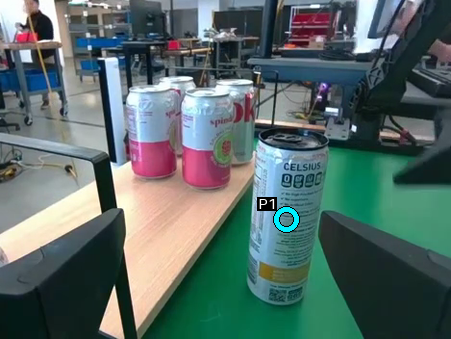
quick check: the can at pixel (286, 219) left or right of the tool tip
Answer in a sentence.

The can at pixel (286, 219) is positioned to the gripper's right.

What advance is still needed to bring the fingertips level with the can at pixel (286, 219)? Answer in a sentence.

In the pointing direction, the distance still to close between the jaws and the can at pixel (286, 219) is 4.7 inches.

